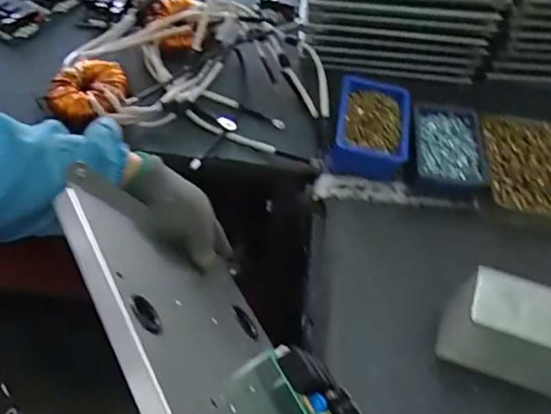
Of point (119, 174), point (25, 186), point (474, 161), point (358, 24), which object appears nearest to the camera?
point (25, 186)

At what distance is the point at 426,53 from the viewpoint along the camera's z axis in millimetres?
876

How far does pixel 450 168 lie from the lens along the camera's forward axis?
2.443 feet

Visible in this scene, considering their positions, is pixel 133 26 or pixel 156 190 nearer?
pixel 156 190

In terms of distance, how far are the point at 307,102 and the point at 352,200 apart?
0.186 m

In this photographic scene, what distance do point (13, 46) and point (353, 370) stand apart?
2.498 feet

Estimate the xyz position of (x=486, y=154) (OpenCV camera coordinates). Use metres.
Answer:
(0.302, -0.075, 0.766)

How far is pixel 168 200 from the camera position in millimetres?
471

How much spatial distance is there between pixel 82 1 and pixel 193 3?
210mm

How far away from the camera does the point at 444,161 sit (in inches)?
29.56

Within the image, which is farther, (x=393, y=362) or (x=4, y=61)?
(x=4, y=61)

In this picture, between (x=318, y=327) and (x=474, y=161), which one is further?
(x=474, y=161)

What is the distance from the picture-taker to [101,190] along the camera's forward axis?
415 mm

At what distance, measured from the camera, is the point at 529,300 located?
52.3 cm

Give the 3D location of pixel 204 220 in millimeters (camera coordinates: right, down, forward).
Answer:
(-67, 13, 497)

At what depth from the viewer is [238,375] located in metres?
0.461

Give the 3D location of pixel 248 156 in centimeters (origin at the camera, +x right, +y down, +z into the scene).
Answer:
(-3.9, -7.3, 76.2)

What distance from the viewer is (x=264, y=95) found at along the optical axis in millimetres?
860

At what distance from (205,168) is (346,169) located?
199 mm

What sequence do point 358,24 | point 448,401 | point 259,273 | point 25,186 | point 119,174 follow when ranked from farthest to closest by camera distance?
point 259,273, point 358,24, point 448,401, point 119,174, point 25,186

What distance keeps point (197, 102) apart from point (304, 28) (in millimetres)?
210

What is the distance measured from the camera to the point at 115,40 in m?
0.851

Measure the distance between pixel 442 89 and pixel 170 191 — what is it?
0.642m
